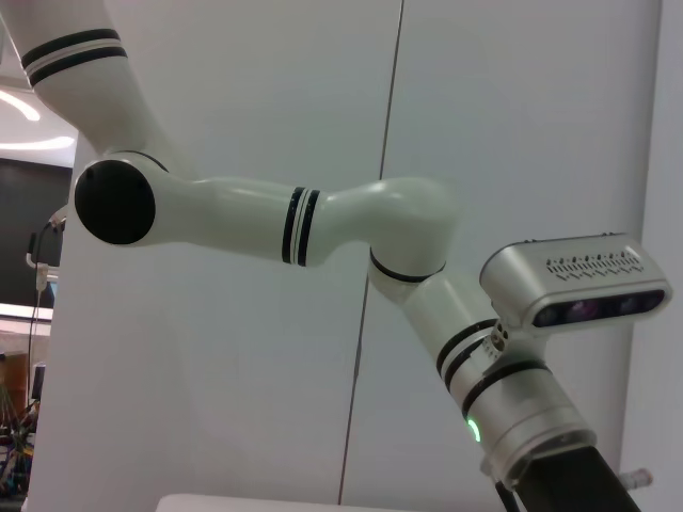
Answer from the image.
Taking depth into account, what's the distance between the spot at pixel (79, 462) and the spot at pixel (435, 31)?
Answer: 693 millimeters
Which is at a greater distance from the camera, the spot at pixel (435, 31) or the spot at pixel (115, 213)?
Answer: the spot at pixel (435, 31)
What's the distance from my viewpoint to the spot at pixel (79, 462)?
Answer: 786 millimeters
